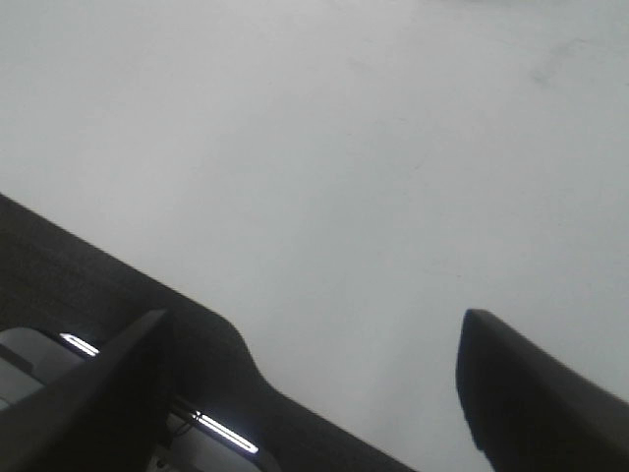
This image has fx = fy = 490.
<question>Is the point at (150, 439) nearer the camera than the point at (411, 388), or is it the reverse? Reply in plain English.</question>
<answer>Looking at the point at (150, 439) and the point at (411, 388), the camera sits closer to the point at (150, 439).</answer>
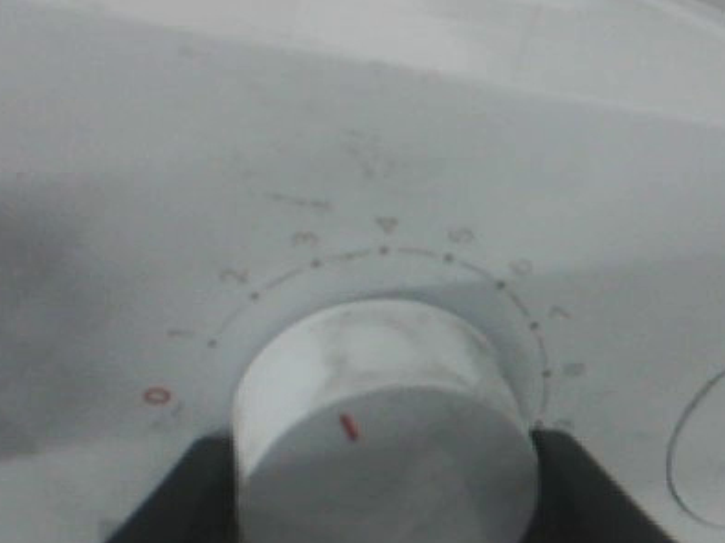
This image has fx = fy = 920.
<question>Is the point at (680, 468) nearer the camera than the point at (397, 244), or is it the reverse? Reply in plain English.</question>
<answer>Looking at the point at (680, 468) and the point at (397, 244), the camera sits closer to the point at (397, 244).</answer>
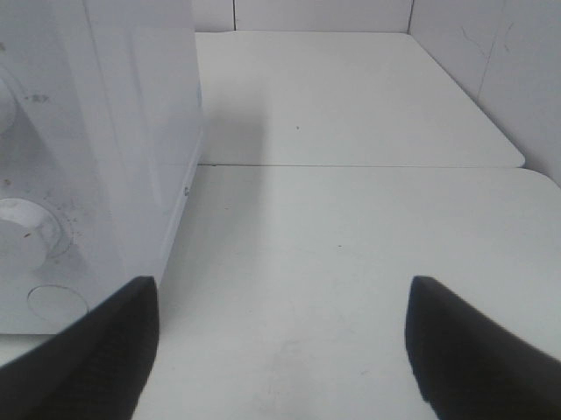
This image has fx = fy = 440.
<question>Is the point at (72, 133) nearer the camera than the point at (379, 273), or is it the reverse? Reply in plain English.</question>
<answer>Looking at the point at (72, 133) and the point at (379, 273), the camera sits closer to the point at (72, 133).</answer>
